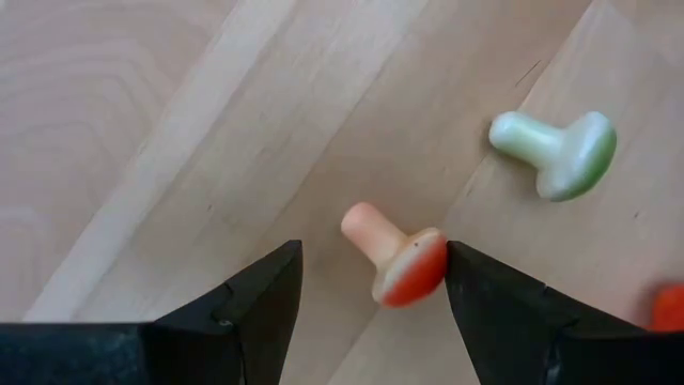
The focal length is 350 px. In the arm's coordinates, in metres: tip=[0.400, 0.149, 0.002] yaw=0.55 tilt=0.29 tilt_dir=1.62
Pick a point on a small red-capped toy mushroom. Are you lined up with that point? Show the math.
Small red-capped toy mushroom: at (398, 260)
Where the gripper would land: (377, 256)
Offset right in the picture ≈ 0.002 m
Offset up in the picture ≈ 0.003 m
Picture right, in the arm's axes = (cos(yaw), sin(yaw)) = (cos(0.55), sin(0.55)) = (0.853, 0.523)
Picture up, in the arm's axes = (-sin(yaw), cos(yaw)) = (-0.523, 0.853)
Move = offset right · picture right + offset up · picture up = 0.002 · (0.853, 0.523) + 0.003 · (-0.523, 0.853) = (0.000, 0.004) m
Target = tip + move = (0.400, 0.149) + (0.000, 0.004) = (0.400, 0.153) m
Distance to move = √(0.000² + 0.004²) = 0.004 m
Lined up (within 0.02 m)? 0.004 < 0.02, so yes
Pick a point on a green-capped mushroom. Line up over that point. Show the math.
Green-capped mushroom: at (556, 152)
Where the gripper would land: (377, 256)
Offset right in the picture ≈ 0.052 m
Offset up in the picture ≈ 0.033 m
Picture right, in the arm's axes = (cos(yaw), sin(yaw)) = (cos(0.55), sin(0.55)) = (0.853, 0.523)
Picture up, in the arm's axes = (-sin(yaw), cos(yaw)) = (-0.523, 0.853)
Move = offset right · picture right + offset up · picture up = 0.052 · (0.853, 0.523) + 0.033 · (-0.523, 0.853) = (0.027, 0.055) m
Target = tip + move = (0.400, 0.149) + (0.027, 0.055) = (0.427, 0.204) m
Distance to move = √(0.027² + 0.055²) = 0.061 m
Lined up before the move (within 0.02 m)? 0.061 ≥ 0.02, so no
